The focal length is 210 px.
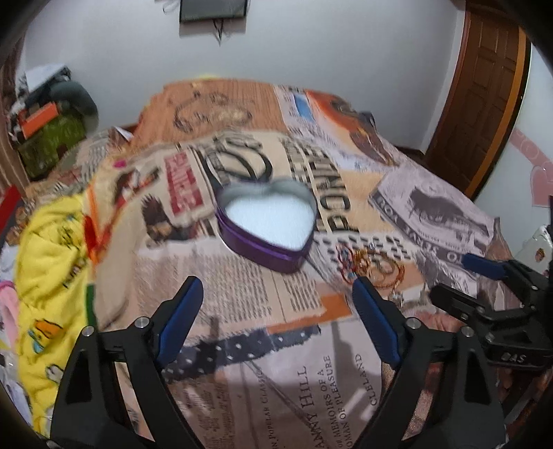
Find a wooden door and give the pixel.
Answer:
(484, 104)

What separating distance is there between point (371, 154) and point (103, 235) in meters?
0.62

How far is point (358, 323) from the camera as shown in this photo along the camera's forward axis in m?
0.16

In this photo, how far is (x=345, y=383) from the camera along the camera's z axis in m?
0.12

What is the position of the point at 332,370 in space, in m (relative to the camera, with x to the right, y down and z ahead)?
(0.042, 0.112, 0.129)

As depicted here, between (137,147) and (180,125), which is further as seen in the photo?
(180,125)

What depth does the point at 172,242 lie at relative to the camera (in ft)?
0.66

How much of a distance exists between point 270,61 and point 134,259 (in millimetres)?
1422

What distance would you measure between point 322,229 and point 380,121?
1.81 metres

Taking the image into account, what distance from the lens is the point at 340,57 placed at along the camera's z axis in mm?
1111

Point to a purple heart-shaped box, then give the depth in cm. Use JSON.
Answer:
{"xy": [268, 226], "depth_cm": 19.6}

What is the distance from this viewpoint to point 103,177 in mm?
359

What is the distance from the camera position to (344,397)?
4.37 inches

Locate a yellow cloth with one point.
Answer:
(52, 259)

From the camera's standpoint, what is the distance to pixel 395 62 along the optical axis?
1.13 m

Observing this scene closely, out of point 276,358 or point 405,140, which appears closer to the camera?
point 276,358

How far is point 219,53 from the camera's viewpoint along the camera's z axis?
3.241 feet

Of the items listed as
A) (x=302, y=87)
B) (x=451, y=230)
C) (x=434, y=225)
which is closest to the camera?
(x=451, y=230)

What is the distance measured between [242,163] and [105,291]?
10.30 inches

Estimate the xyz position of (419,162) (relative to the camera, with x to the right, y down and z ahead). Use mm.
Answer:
(1439, -610, 1755)
